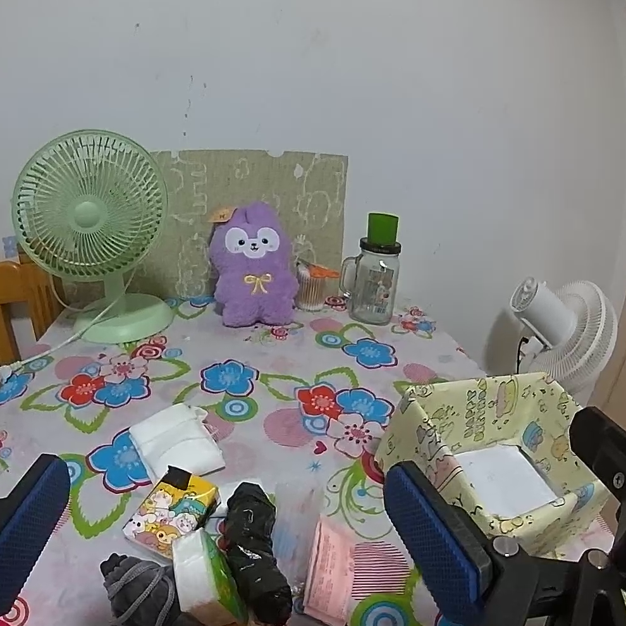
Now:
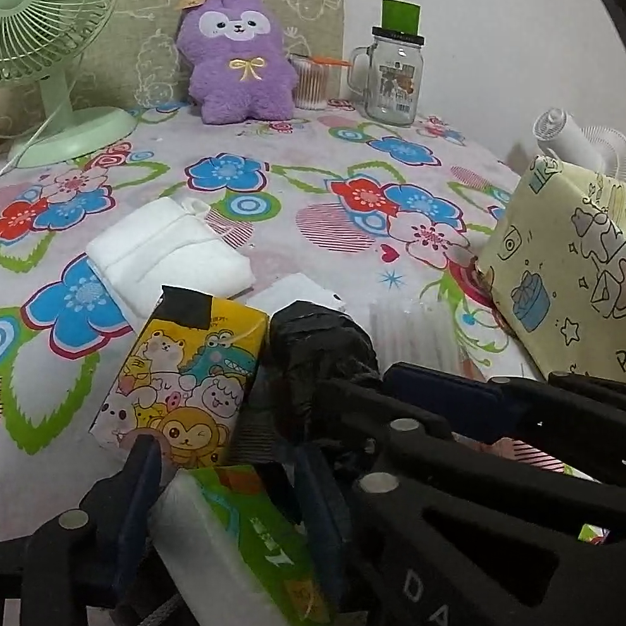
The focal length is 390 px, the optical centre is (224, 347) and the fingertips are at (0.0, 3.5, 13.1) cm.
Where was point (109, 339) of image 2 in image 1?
[138, 486]
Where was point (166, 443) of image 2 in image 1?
[156, 540]
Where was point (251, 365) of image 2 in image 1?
[203, 510]
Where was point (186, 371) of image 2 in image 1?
[172, 509]
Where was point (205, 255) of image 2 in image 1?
[196, 447]
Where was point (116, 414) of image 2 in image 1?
[136, 524]
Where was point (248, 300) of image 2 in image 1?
[214, 477]
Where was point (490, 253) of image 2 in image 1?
[381, 450]
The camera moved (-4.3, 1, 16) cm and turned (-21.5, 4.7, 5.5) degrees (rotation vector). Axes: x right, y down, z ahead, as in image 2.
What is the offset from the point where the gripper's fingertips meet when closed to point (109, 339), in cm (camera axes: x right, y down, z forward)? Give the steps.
In image 1: (138, 486)
Lens distortion: small
With the camera's turn undone = (138, 486) rotated by (21.5, -4.7, -5.5) degrees = (116, 344)
Parallax in x = 116 - 109 = 7 px, too small to triangulate
Depth by eye ≈ 19.9 cm
Right of the camera ≈ -6.0 cm
Down from the camera ≈ -0.5 cm
From the fingertips = (right, down, depth) - fingertips = (-6.0, -0.5, 19.9) - (0.0, 3.5, 13.1) = (-6.0, -4.0, 6.8) cm
Would the fingertips close on that exact spot? no
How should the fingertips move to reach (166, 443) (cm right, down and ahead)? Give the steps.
In image 1: (156, 540)
Lens distortion: too large to triangulate
Depth by eye ≈ 13.3 cm
Right of the camera = (x - centre x) · depth / focal length = (166 - 224) · 13.3 / 390 = -2.0 cm
Down from the camera = (y - centre y) · depth / focal length = (443 - 347) · 13.3 / 390 = 3.3 cm
From the fingertips = (right, down, depth) - fingertips = (-2.0, 3.3, 13.3) - (0.0, 3.5, 13.1) = (-2.0, -0.2, 0.2) cm
Would the fingertips close on that exact spot? maybe
